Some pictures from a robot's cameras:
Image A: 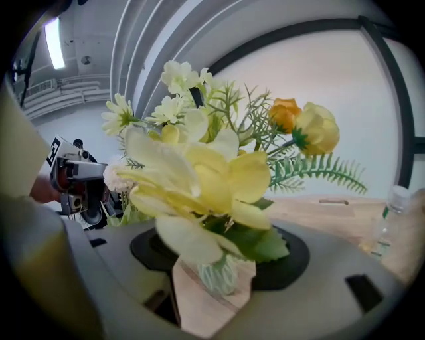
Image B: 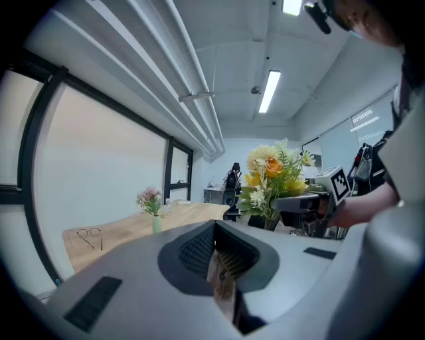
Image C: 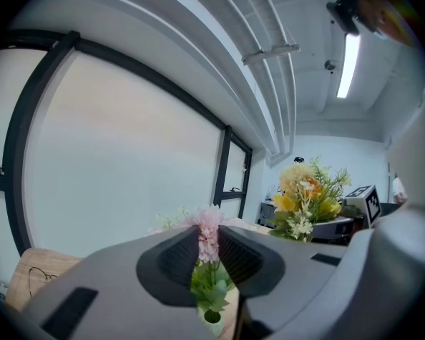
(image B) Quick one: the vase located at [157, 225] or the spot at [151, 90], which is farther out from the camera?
The spot at [151, 90]

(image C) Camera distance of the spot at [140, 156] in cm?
66.8 cm

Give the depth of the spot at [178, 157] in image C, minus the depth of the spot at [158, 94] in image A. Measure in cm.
-20.4 cm

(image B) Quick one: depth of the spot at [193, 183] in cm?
254.8 cm

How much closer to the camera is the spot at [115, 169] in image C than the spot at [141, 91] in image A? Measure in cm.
52.6 cm

